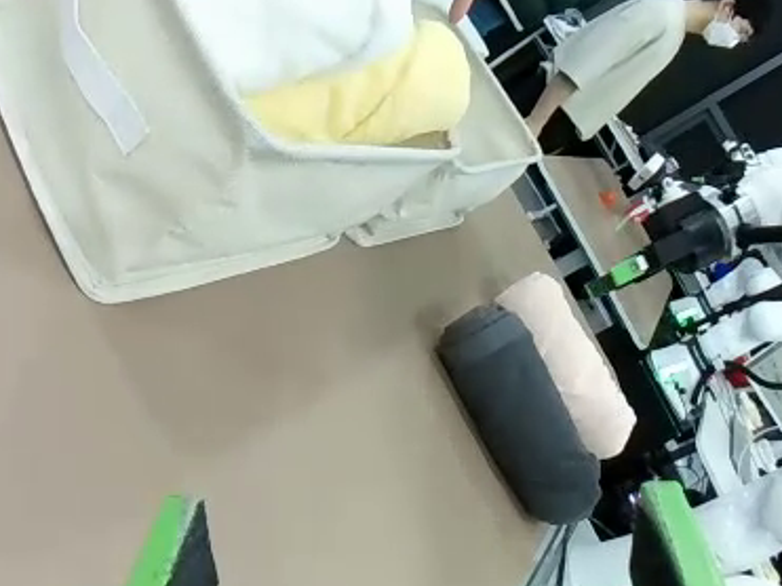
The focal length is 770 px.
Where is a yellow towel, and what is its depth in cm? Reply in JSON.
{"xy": [405, 95], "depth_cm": 50.5}
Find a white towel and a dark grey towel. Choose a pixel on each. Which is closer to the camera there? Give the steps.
White towel: at (289, 9), depth: about 39.4 cm
Dark grey towel: at (494, 367), depth: about 64.1 cm
Compare the depths: 39.4 < 64.1
Closer to the camera: white towel
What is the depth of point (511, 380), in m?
0.640
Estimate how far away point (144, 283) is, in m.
0.407
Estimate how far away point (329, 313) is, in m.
0.563
